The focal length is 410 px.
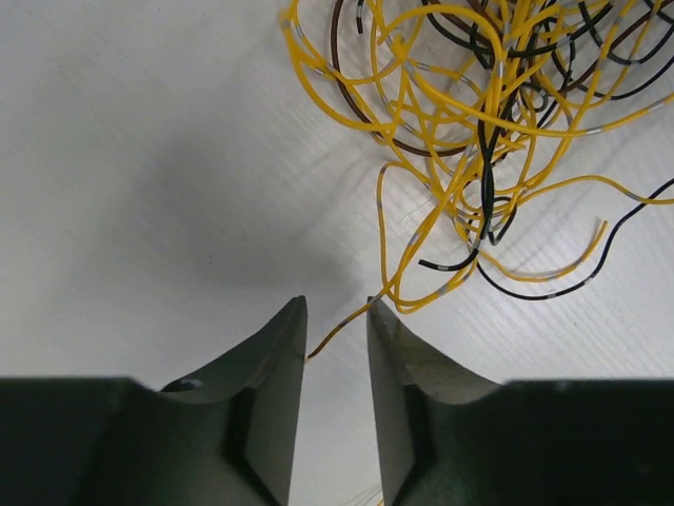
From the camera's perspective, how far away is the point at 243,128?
0.427 ft

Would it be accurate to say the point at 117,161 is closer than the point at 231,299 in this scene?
Yes

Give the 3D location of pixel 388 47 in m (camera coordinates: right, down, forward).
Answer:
(0.019, -0.066, 0.125)

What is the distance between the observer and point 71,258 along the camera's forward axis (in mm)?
142

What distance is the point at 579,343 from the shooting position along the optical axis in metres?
0.18

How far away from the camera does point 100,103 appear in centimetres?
12.4

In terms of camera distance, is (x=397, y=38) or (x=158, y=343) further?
(x=158, y=343)

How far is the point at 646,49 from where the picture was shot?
13.1 centimetres

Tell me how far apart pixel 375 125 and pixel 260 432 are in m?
0.10

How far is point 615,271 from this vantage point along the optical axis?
0.16 meters

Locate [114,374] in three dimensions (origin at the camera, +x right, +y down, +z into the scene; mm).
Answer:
(-82, 42, 162)

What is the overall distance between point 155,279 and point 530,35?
0.471 feet

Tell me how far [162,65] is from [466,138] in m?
0.10

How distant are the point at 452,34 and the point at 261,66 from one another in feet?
0.19

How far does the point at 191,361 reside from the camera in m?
0.16

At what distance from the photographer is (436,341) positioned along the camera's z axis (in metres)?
0.17

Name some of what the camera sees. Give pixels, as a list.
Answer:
- single yellow strand (392, 276)
